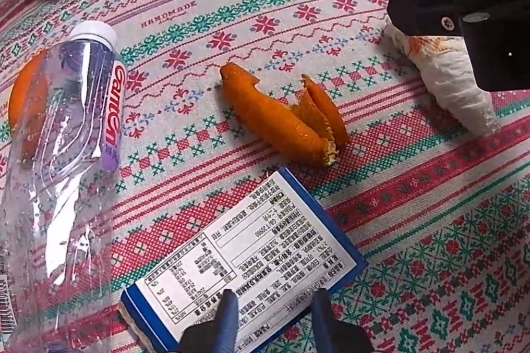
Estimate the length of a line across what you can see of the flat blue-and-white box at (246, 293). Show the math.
Real size ≈ 5.2 cm
Edge pixels: (199, 233), (278, 335)
Apparent size = sqrt((278 - 199)^2 + (335 - 233)^2) = 129 px
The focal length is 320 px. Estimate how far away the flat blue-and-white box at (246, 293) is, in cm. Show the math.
Distance = focal length * real size / apparent size = 320 * 5.2 / 129 = 12.9 cm
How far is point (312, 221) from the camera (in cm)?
12.9
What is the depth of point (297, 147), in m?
0.14
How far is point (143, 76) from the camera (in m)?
0.17
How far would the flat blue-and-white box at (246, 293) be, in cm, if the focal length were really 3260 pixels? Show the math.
Distance = focal length * real size / apparent size = 3260 * 5.2 / 129 = 131.4 cm
